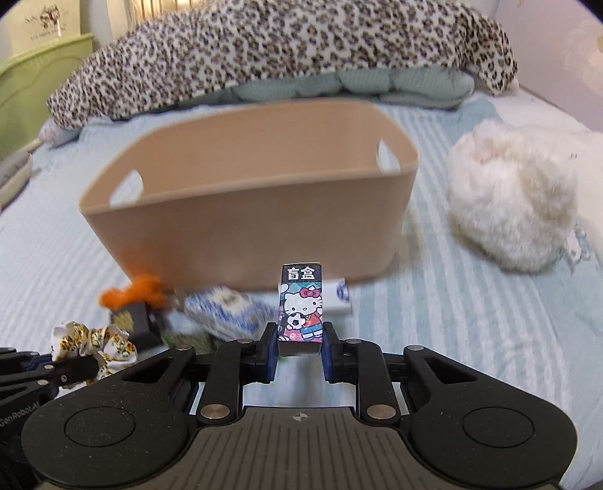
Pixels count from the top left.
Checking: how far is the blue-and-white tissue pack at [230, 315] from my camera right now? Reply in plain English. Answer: I'd say 0.198 meters.
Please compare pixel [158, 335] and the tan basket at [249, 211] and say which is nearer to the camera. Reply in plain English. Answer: The tan basket at [249, 211], by the look of it.
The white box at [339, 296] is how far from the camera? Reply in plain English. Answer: The white box at [339, 296] sits about 0.230 meters away.
